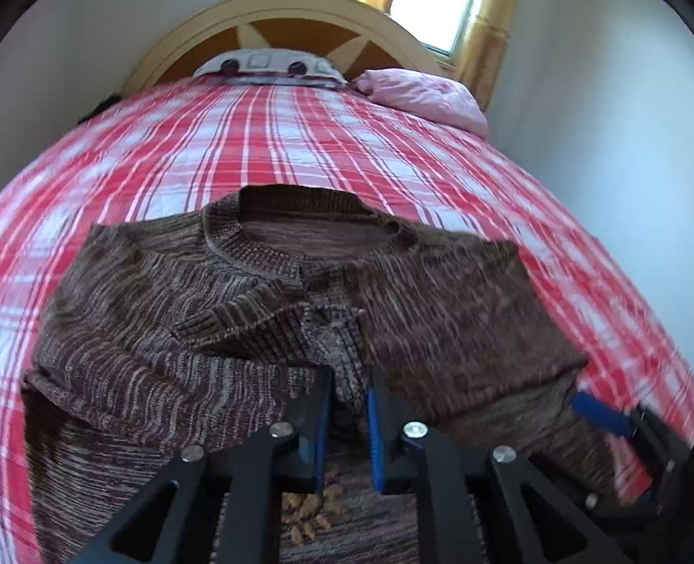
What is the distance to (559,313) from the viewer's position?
269 mm

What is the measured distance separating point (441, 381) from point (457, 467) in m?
0.118

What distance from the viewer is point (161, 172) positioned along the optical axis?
0.296m

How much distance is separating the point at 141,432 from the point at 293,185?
0.224m

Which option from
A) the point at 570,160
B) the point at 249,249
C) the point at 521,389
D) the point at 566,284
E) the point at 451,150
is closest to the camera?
the point at 521,389

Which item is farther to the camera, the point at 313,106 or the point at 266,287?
the point at 313,106

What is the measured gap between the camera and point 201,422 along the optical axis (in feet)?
0.398

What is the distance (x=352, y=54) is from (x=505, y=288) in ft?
4.933

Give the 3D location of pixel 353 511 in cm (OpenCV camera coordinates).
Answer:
(0.3, 11.0, 10.8)

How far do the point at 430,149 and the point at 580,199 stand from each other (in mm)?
1397

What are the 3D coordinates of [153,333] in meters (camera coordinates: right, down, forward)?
(-0.119, 0.030, 0.148)

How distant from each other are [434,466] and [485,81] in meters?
1.947

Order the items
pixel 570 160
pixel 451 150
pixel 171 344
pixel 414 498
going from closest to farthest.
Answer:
1. pixel 414 498
2. pixel 171 344
3. pixel 451 150
4. pixel 570 160

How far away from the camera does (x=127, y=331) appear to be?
142mm

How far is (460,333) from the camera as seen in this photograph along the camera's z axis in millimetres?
202

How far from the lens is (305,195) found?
0.256m

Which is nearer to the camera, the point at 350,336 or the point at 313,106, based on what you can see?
the point at 350,336

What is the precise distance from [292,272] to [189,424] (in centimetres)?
12.7

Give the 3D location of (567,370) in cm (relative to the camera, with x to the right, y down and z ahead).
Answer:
(18.8, 7.2, 18.6)

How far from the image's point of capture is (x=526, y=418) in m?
0.155

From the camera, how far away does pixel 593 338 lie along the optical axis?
247mm

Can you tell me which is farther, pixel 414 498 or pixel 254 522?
pixel 414 498

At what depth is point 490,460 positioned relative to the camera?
0.059 m
